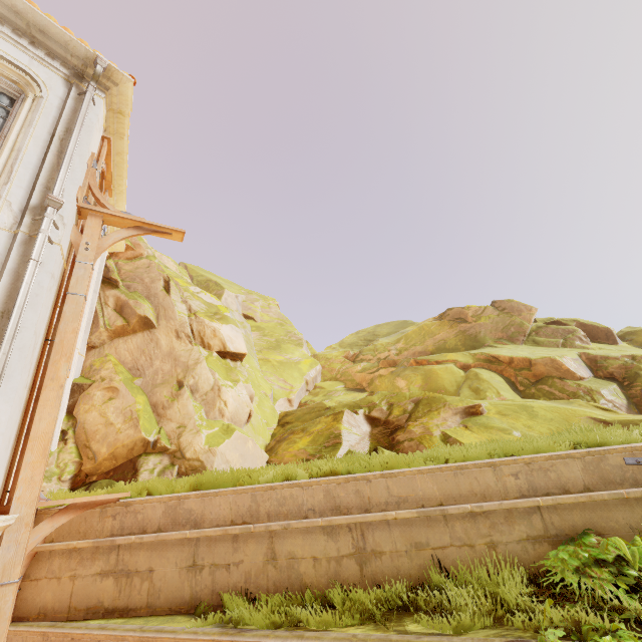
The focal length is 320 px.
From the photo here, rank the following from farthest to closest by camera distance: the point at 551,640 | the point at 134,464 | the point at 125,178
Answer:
the point at 125,178 > the point at 134,464 > the point at 551,640

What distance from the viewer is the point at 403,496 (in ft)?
15.9

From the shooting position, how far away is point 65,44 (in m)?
6.33

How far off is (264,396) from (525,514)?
9062mm

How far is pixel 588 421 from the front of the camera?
809cm

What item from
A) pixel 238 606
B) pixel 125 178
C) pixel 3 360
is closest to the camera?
pixel 3 360

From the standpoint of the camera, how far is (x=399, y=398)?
380 inches

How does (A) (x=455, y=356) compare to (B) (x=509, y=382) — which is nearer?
(B) (x=509, y=382)

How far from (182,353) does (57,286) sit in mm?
4553

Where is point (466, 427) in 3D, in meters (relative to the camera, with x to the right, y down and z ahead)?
(3.83, 2.81, 8.43)

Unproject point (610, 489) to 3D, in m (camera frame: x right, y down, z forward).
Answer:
(4.00, 2.32, 4.44)

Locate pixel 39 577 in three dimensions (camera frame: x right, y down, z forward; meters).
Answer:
(-4.65, 4.24, 5.31)

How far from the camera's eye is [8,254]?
186 inches

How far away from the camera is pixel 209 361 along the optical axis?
10.1m

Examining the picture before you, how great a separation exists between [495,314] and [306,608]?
16232mm

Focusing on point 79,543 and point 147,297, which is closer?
point 79,543

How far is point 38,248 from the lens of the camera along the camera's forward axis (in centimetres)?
478

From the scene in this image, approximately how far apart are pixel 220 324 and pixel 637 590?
1064 centimetres

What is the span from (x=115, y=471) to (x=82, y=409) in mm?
1956

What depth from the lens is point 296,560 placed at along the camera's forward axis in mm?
4766

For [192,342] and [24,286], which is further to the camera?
[192,342]

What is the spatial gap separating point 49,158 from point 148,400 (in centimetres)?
599

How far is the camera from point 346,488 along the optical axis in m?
5.03
